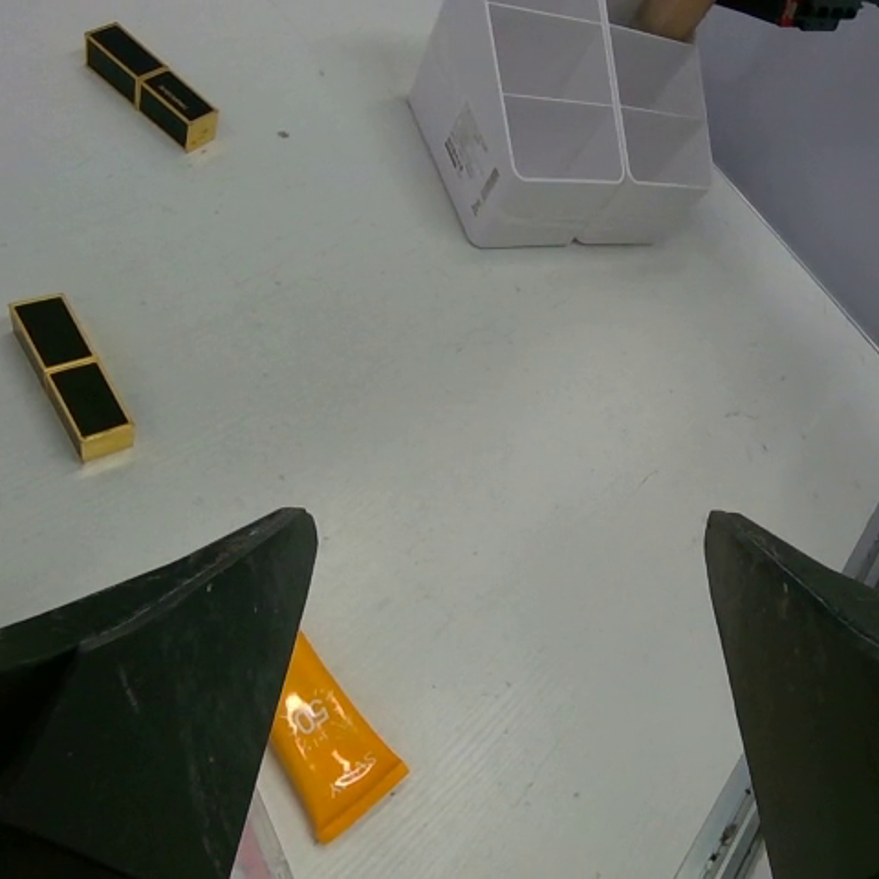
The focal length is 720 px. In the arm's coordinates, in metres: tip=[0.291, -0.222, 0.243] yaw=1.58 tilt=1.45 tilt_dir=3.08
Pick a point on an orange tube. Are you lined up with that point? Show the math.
Orange tube: pixel (330, 748)
Going straight down, the gripper lands at: (297, 709)
Error right in the picture ≈ 0.017 m
Error up in the picture ≈ -0.014 m
Picture right, in the arm's axes = (cos(yaw), sin(yaw)) = (cos(1.58), sin(1.58)) = (-0.009, 1.000)
Picture up, in the arm's axes = (-sin(yaw), cos(yaw)) = (-1.000, -0.009)
Move = error right * picture right + error up * picture up = 0.017 * (-0.009, 1.000) + (-0.014) * (-1.000, -0.009) = (0.014, 0.017) m
Target = tip + move = (0.291, -0.222) + (0.014, 0.017) = (0.305, -0.205) m
Length of the move = sqrt(0.014^2 + 0.017^2) = 0.022 m
Lined up (within 0.02 m)? 0.022 >= 0.02, so no
